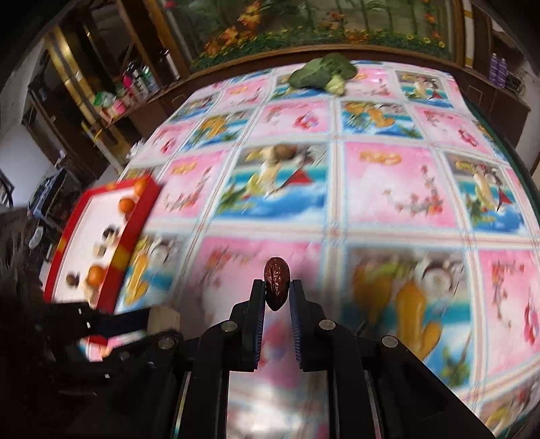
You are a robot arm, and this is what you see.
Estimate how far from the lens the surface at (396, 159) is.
0.213 m.
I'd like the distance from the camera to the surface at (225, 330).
0.075 m.
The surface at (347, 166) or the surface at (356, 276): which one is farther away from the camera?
The surface at (347, 166).
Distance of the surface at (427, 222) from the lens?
0.163 m.
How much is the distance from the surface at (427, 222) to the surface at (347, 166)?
0.110 m.
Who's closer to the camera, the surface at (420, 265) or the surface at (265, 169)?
The surface at (420, 265).
